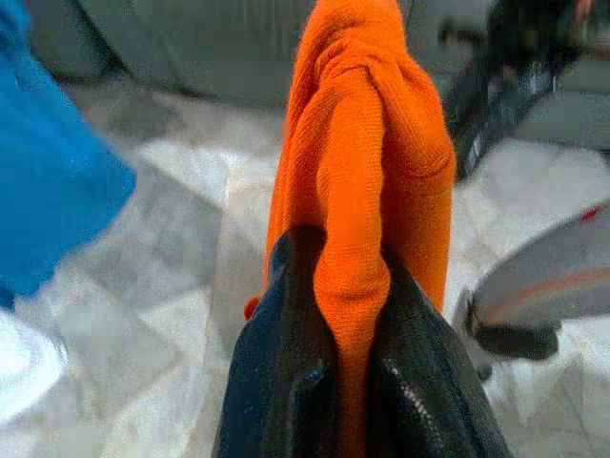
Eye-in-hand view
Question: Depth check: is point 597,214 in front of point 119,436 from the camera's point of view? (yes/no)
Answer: yes

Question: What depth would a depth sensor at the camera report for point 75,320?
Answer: roughly 79.0cm

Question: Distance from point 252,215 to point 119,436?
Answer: roughly 50.2cm

